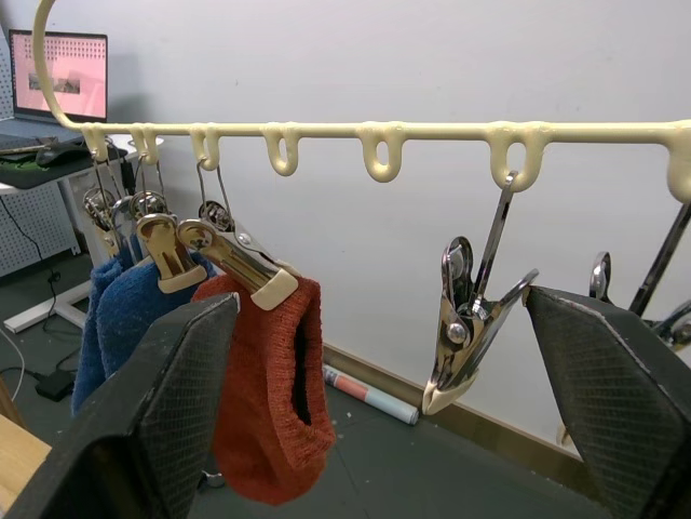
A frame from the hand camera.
Q: Say the depth of the surface at (668, 374). Report lengths in mm. No need to be exact.
A: ~64 millimetres
Q: Estimate depth: the surface at (173, 226). Report lengths in mm. No need to be exact.
A: ~152 millimetres
Q: Can you tell how far the surface at (611, 403) is from the camera, in mm? No need to be exact.
A: ~74 millimetres
Q: What's the depth of the surface at (19, 478) in this frame, in mm? No need to be exact.
A: ~289 millimetres
Q: Estimate the real-world distance between the surface at (19, 478) and the surface at (611, 403). Report lengths in mm. No need to be exact.
A: ~370 millimetres
